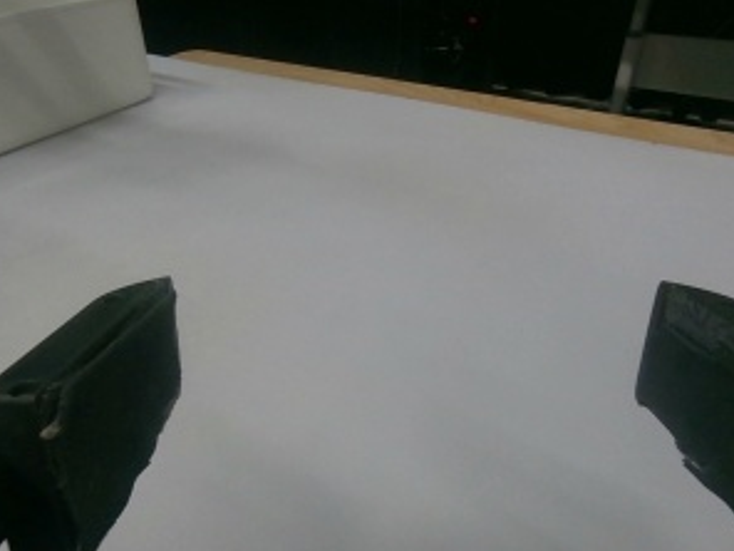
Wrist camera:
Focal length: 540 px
What's the range from the camera to pixel (618, 93)? Reply in plain English. I'd estimate 157.6 cm.
What's the range from the camera to pixel (710, 88)? Reply in plain English. I'd estimate 151.2 cm.
What's the range from the camera to pixel (427, 38)? Reply in plain English. I'd estimate 173.5 cm.
